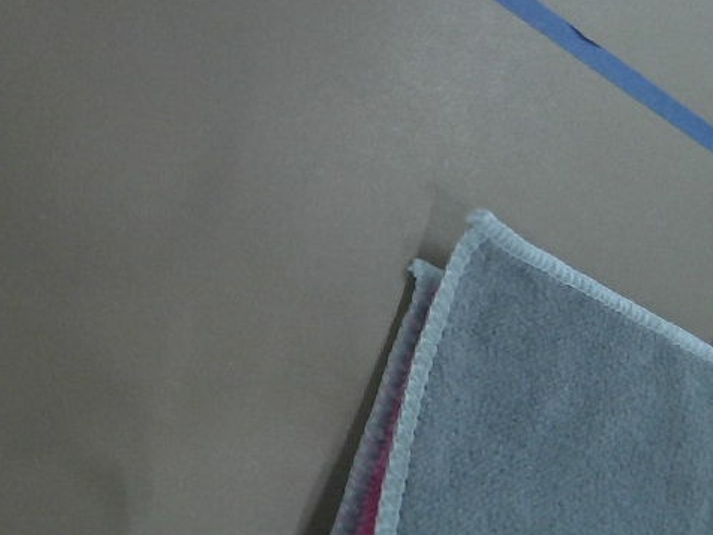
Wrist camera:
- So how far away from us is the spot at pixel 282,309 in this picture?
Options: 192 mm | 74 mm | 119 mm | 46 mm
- 192 mm
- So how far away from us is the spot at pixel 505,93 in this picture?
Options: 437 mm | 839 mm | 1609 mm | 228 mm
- 228 mm
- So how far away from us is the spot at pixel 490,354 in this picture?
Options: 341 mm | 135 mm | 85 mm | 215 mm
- 215 mm
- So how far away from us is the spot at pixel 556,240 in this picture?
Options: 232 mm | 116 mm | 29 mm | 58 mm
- 232 mm
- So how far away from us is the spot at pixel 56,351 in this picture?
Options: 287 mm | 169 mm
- 169 mm
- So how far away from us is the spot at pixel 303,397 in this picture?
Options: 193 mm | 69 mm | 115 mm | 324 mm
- 193 mm
